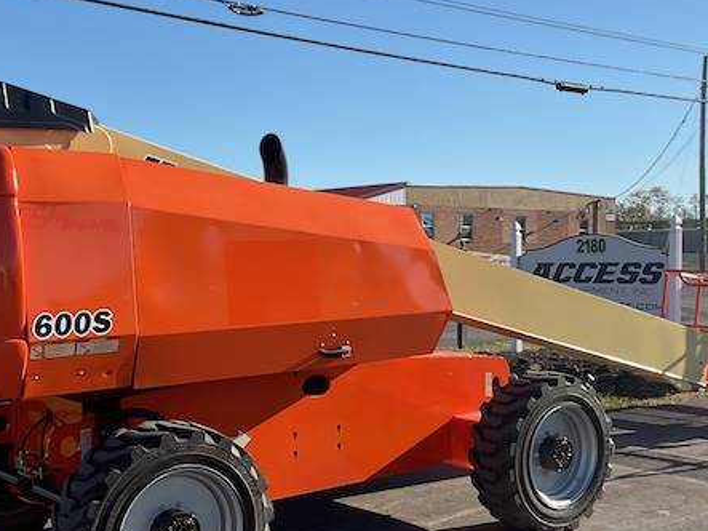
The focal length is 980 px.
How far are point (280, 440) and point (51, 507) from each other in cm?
138

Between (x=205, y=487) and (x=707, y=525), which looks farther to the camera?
(x=707, y=525)

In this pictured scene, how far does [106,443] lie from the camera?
456cm

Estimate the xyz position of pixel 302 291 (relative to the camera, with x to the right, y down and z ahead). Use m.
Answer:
(-0.27, 0.14, 5.25)

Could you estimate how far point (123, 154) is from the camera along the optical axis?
17.1 feet

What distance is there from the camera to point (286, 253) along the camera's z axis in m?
5.19

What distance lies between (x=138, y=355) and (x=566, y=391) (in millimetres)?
2886

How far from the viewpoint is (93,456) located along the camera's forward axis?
14.8 feet

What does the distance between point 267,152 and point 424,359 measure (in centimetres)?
165

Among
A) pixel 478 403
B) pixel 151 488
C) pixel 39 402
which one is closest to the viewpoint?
pixel 151 488

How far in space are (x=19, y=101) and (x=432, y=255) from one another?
2.51 m

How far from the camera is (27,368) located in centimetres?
430

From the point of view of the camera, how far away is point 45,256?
435 centimetres

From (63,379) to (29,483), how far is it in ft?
4.22

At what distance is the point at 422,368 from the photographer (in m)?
6.27

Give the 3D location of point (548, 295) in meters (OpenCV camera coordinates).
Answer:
(1.41, 0.21, 6.98)

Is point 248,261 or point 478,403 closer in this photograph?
point 248,261

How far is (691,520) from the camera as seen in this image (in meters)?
6.39

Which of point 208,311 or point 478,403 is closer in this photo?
point 208,311

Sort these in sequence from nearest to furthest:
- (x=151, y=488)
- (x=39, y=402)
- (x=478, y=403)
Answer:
(x=151, y=488) < (x=39, y=402) < (x=478, y=403)

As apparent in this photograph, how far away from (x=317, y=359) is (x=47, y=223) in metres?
1.71

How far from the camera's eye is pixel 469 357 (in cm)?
667

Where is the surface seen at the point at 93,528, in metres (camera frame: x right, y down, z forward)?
(-1.14, 1.16, 4.30)
